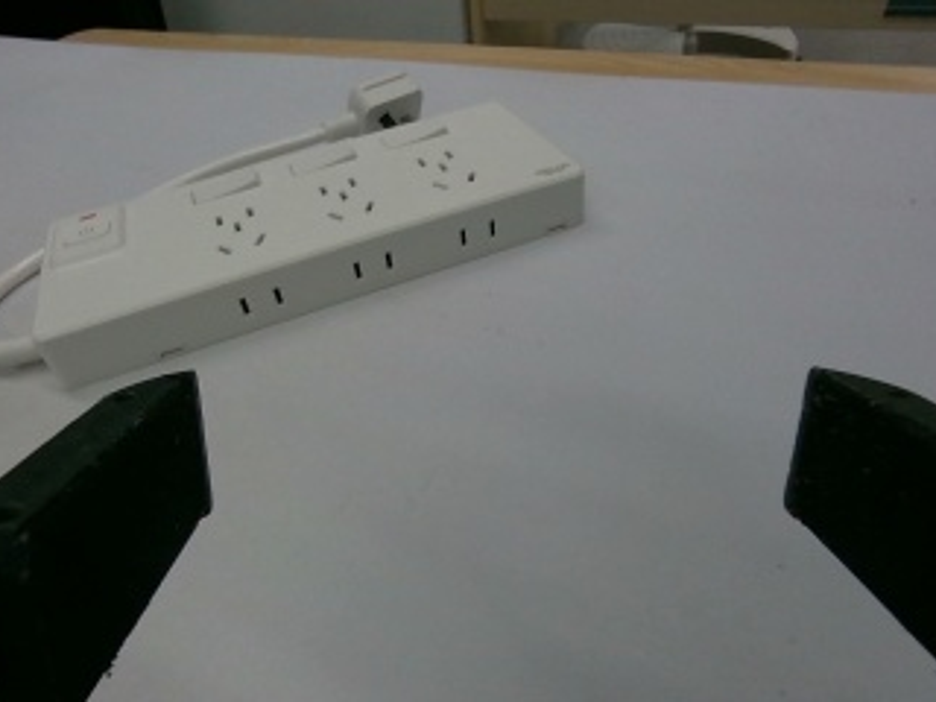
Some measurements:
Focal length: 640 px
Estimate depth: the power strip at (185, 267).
23.4 centimetres
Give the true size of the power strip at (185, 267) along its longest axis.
21.0 centimetres
